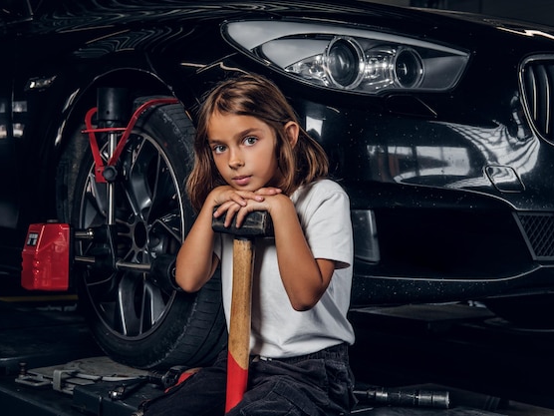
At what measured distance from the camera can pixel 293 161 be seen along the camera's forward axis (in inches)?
70.9

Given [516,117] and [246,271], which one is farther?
[516,117]

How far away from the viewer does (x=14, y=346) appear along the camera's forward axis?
2.82 m

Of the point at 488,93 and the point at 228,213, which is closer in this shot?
the point at 228,213

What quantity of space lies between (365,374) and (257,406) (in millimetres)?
1303

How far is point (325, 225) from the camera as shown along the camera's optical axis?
69.2 inches

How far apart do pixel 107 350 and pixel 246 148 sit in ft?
3.51

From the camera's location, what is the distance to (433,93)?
7.65 feet

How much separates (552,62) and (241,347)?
1.32 metres

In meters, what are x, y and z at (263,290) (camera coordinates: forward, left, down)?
(1.84, 0.03, 0.16)

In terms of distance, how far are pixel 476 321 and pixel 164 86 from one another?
174 cm

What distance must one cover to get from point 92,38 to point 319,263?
138 cm

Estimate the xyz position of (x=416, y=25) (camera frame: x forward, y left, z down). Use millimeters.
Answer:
(2444, -361, -470)

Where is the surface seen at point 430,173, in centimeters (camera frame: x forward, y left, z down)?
(227, -37, -8)

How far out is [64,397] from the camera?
236cm

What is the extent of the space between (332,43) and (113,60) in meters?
0.65

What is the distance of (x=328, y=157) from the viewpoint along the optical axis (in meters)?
2.19

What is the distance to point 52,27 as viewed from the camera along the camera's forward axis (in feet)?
10.1

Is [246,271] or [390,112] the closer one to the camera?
[246,271]

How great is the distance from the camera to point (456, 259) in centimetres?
232

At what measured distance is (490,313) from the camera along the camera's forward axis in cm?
395
